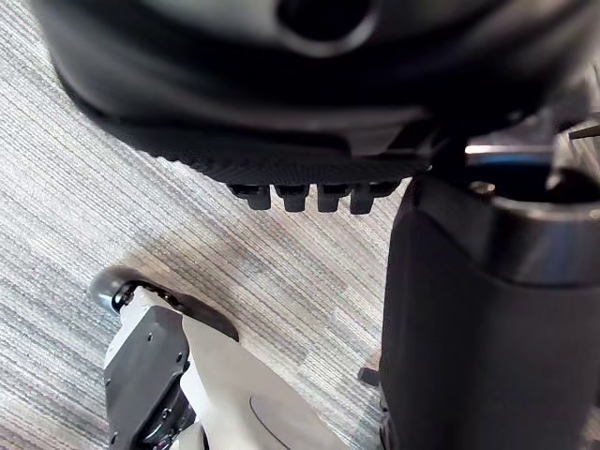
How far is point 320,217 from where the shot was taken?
0.454 m

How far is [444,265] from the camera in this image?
49 millimetres

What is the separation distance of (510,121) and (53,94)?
498mm

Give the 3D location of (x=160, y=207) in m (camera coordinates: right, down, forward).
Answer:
(-0.204, -0.042, 0.376)

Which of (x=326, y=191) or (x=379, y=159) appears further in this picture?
(x=326, y=191)

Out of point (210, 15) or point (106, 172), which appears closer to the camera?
point (210, 15)

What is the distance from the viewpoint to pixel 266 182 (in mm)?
82

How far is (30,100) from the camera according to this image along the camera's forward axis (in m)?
0.339

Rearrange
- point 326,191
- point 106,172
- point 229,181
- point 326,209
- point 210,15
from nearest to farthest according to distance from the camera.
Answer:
point 210,15
point 229,181
point 326,191
point 326,209
point 106,172

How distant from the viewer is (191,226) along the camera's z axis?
0.385 metres

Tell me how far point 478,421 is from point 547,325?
0.019m

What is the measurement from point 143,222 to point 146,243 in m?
0.028

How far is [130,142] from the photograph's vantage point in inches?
2.28

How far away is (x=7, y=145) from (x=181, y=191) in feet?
0.659

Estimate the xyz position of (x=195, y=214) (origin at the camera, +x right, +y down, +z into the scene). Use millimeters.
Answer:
(-163, -35, 388)

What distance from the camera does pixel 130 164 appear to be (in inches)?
14.55

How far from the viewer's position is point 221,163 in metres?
0.063

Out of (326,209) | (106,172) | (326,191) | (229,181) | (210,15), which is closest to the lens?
(210,15)

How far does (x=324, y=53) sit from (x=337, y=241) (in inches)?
16.65

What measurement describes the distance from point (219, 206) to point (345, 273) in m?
0.222

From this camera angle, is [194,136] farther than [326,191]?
No

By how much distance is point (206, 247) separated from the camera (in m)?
0.389

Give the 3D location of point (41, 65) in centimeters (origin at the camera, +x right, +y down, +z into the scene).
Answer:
(-34.5, -22.2, 34.6)
